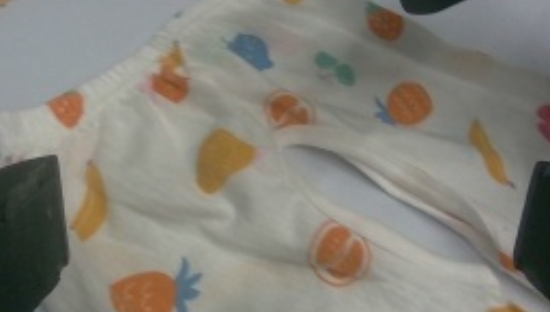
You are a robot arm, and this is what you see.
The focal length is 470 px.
**Question:** How far off is the spot at <207, 89> from the lightly gathered elastic waistband at pixel <114, 95>?
A) 0.049 m
B) 0.027 m
**Answer:** A

**Question:** What is the Euclidean distance between the spot at <327, 209> and the spot at <63, 156>?
A) 0.223 m
B) 0.126 m
**Answer:** B

**Question:** In this picture, how far from the camera is the spot at <200, 121>?
A) 0.120 m
B) 0.239 m
C) 0.474 m
D) 0.941 m
**Answer:** B

**Question:** checking depth order, the spot at <50, 7> or the spot at <437, 218> nearer the camera?
A) the spot at <437, 218>
B) the spot at <50, 7>
**Answer:** A

**Question:** For this image, determine the depth of the lightly gathered elastic waistband at pixel <114, 95>.
A) 0.344 m
B) 0.240 m
**Answer:** B

**Question:** How far is the spot at <437, 218> to the spot at <50, 7>?
A) 0.024 m
B) 0.249 m
C) 0.053 m
D) 0.115 m
**Answer:** B

